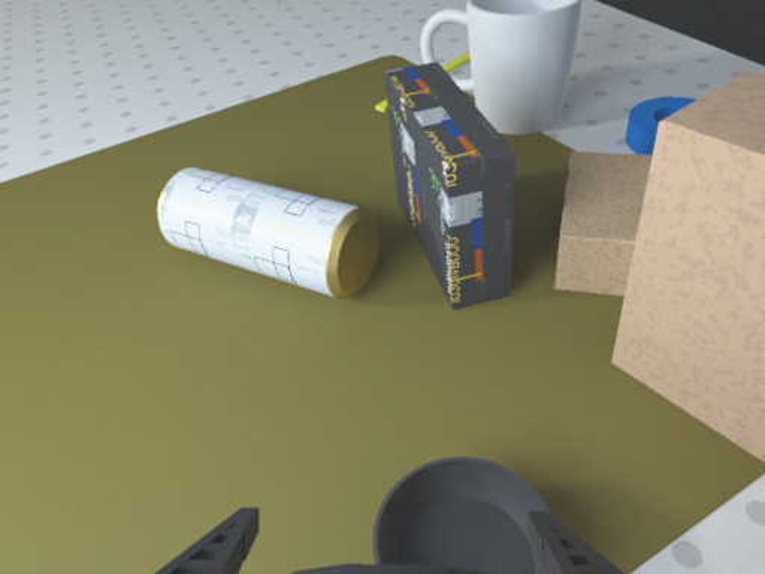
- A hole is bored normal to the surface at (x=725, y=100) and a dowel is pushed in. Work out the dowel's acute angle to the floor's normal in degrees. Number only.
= 0
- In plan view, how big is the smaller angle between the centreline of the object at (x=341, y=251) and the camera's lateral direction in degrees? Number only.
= 30
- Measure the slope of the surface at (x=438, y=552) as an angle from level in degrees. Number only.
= 0
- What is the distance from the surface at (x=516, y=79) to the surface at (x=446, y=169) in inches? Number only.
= 7.9
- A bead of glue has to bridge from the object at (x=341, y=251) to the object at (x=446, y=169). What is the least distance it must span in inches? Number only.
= 1.1
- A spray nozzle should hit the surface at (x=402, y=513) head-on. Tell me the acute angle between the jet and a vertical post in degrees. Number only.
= 69
